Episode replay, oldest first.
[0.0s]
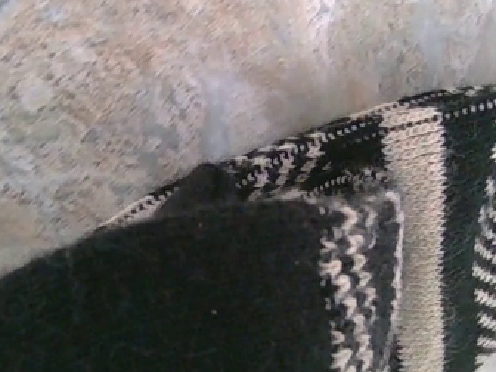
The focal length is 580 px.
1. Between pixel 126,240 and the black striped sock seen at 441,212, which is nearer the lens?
pixel 126,240
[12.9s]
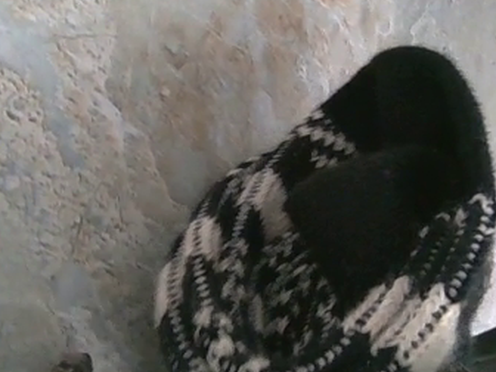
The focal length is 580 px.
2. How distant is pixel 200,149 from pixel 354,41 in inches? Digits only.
2.2
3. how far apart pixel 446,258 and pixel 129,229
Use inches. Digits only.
2.1
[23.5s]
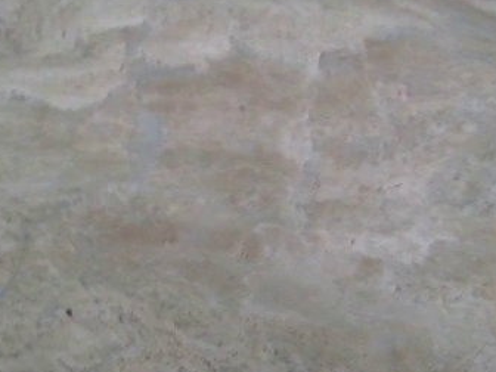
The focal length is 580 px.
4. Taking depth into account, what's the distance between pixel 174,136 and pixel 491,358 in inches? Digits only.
4.4
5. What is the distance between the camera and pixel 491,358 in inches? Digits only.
5.9
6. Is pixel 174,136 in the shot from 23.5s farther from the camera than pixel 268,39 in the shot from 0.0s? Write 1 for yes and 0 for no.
1
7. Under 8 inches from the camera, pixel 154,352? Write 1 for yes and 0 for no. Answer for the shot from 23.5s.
1
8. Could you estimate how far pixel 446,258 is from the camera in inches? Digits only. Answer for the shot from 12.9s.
2.9
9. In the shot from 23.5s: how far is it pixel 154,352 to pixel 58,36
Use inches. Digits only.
5.1
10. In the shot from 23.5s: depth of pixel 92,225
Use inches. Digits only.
6.4
